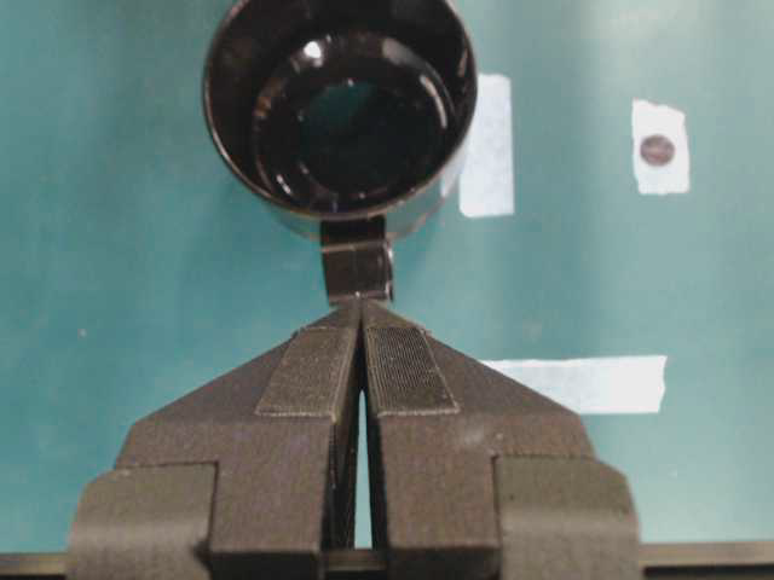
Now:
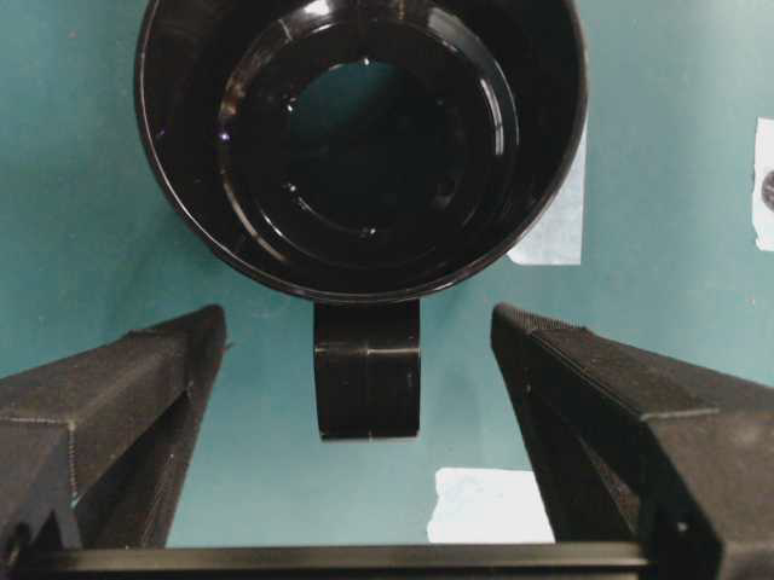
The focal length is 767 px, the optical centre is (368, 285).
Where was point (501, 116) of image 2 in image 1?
[442, 105]
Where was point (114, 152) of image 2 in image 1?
[178, 158]
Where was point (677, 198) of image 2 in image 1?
[579, 163]
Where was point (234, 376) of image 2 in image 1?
[270, 309]
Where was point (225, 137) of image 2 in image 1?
[257, 130]
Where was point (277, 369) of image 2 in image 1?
[301, 302]
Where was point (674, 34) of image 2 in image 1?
[569, 48]
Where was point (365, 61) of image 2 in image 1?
[350, 82]
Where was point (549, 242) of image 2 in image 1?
[489, 198]
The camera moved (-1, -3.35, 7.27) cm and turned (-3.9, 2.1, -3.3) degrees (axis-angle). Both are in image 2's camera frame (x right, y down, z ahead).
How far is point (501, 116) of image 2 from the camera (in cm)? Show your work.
Same point in image 1: (442, 105)
Lens distortion: small
With the camera's turn undone = (442, 105) rotated by (3.9, -2.1, 3.3) degrees = (427, 53)
Shift in x = 427 - 501 = -74 px
Pixels from centre = 427 - 368 = 59 px
Depth = (focal length * move right - pixels from centre * move ahead) / shift = (767 * (-1) - 59 * 7.27) / (-74) = (-767 - 428.93) / (-74) = -1195.93 / (-74) = 16.2 cm
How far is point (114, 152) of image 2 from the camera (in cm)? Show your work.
Same point in image 1: (178, 158)
Lens distortion: small
With the camera's turn undone = (178, 158) rotated by (3.9, -2.1, 3.3) degrees = (154, 90)
Shift in y = 90 - 152 = -62 px
Pixels from centre = 90 - 285 = -195 px
Depth = (focal length * move down - pixels from centre * move ahead) / shift = (767 * (-3.35) - (-195) * 7.27) / (-62) = (-2569.45 - (-1417.65)) / (-62) = -1151.8 / (-62) = 18.6 cm
